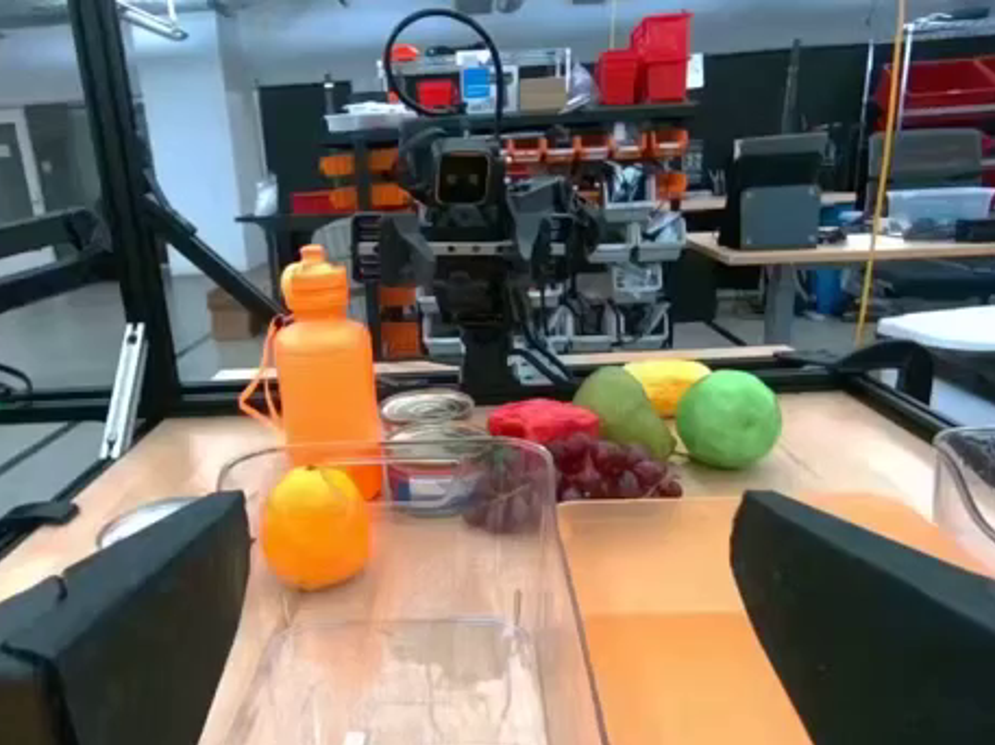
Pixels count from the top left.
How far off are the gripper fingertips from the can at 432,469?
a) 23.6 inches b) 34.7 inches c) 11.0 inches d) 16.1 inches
d) 16.1 inches
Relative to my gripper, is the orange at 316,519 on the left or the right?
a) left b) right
a) left
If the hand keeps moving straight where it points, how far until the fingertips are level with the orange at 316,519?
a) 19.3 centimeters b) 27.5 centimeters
b) 27.5 centimeters
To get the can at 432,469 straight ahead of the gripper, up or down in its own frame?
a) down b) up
a) down
